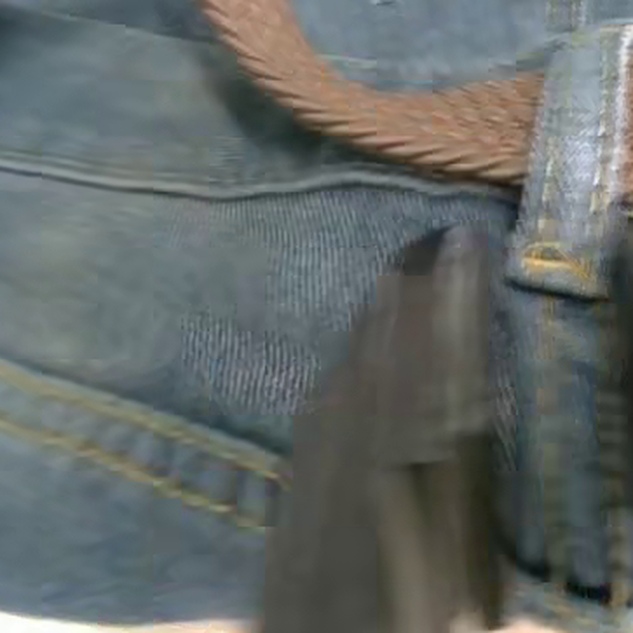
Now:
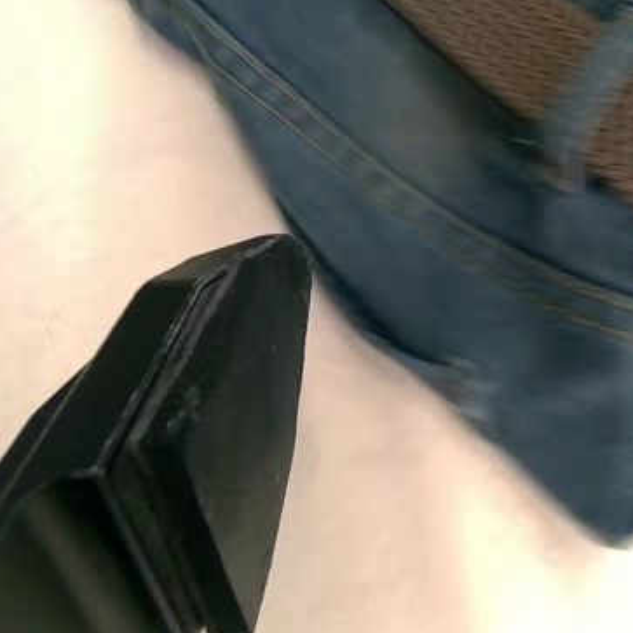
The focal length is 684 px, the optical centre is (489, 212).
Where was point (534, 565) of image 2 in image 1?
out of view
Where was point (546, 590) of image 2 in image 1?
out of view
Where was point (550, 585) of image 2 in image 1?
out of view
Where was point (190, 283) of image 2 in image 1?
on the gripper
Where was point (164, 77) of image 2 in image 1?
out of view
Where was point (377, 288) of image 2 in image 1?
out of view
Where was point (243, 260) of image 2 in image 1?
on the gripper
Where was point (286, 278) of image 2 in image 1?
on the gripper
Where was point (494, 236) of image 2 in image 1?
out of view
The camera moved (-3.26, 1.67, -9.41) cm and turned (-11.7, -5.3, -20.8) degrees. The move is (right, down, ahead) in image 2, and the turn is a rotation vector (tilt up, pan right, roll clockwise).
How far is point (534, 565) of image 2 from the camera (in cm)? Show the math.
Same point in image 1: out of view, so can't triangulate
Estimated depth: about 17.5 cm
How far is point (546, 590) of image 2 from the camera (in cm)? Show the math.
Same point in image 1: out of view, so can't triangulate
Estimated depth: about 17.3 cm
